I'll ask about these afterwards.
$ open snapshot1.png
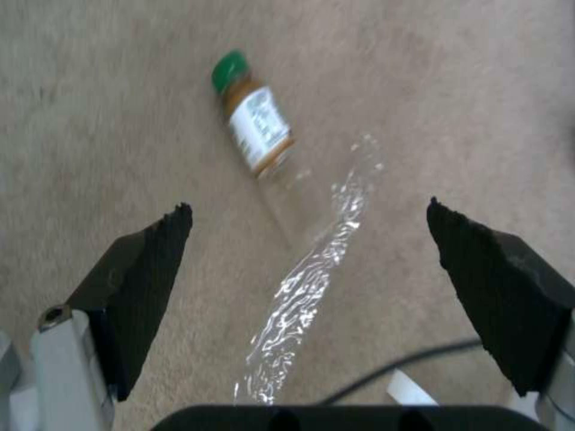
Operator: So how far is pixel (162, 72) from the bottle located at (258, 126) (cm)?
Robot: It's about 11.2 centimeters.
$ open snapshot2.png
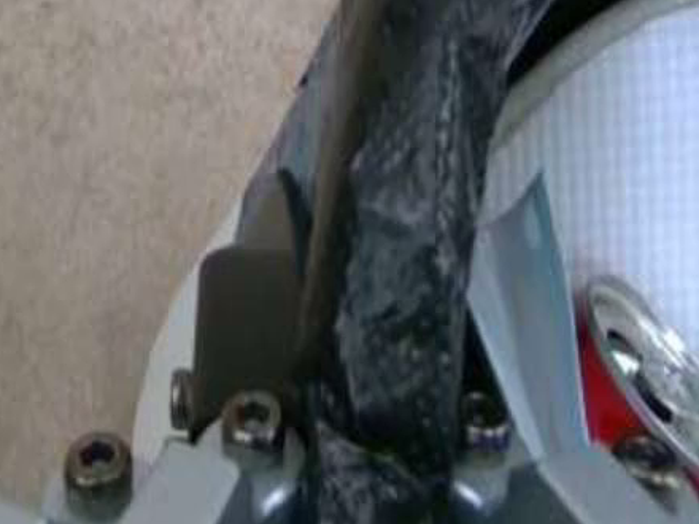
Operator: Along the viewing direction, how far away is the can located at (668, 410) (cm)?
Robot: It's roughly 19.1 centimeters from the lens.
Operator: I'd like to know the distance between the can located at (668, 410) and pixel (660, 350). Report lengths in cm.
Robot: About 1.3 centimeters, straight-line.
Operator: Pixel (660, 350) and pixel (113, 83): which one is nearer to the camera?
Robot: Pixel (660, 350) is closer to the camera.
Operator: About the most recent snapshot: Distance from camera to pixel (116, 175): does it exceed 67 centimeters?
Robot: no
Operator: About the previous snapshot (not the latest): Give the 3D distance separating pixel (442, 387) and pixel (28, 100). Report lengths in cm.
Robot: Close to 47.9 centimeters.
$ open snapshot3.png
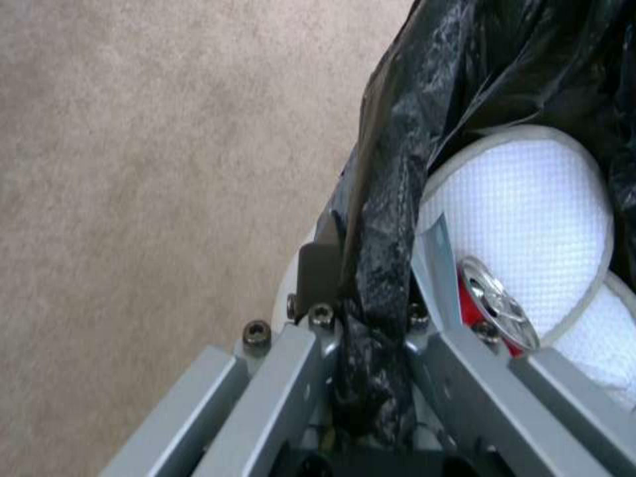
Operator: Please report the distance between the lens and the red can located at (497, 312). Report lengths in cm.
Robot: Approximately 17.6 centimeters.
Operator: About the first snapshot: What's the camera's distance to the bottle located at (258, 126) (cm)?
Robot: Its depth is about 26.9 centimeters.
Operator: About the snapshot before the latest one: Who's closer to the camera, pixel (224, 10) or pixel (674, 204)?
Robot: Pixel (674, 204) is the nearer one.
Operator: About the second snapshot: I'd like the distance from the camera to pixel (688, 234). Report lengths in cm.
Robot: It's about 20.8 centimeters away.
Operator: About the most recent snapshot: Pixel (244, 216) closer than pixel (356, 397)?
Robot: no
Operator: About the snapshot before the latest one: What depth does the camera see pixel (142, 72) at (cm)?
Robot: Its depth is about 42.1 centimeters.
